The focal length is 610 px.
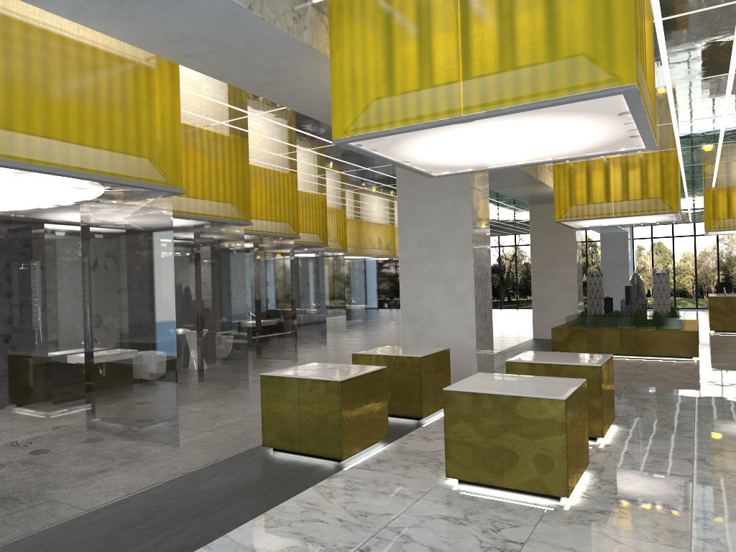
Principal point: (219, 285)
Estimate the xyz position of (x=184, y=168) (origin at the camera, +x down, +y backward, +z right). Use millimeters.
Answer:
(-2415, -12683, -706)

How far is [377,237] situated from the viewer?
3553 centimetres

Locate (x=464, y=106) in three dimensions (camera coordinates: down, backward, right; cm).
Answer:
(-190, -649, 261)

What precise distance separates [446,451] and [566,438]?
1.29 m

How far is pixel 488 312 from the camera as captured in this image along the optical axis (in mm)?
13637

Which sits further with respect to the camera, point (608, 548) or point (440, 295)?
point (440, 295)

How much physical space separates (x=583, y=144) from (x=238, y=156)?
7.65m

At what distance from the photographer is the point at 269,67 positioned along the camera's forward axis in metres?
8.25

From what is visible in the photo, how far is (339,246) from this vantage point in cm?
2832

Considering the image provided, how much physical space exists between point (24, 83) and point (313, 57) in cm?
363

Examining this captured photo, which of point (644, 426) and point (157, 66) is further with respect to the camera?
point (644, 426)

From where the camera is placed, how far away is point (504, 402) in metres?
6.85

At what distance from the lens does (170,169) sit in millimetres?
9140

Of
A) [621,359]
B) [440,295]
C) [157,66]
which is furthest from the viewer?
[621,359]

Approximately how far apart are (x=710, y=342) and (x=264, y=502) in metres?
22.3

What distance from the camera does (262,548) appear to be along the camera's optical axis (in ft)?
18.6

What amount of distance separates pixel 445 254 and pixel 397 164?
5.03 m

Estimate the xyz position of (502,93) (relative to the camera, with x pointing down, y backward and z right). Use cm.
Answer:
(-195, -626, 290)

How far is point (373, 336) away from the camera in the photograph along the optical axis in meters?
27.3

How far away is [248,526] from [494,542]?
2.32 metres

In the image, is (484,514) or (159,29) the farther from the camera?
(159,29)

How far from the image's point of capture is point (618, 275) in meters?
41.7

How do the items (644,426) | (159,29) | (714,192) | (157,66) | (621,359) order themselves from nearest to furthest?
(159,29) < (157,66) < (644,426) < (621,359) < (714,192)
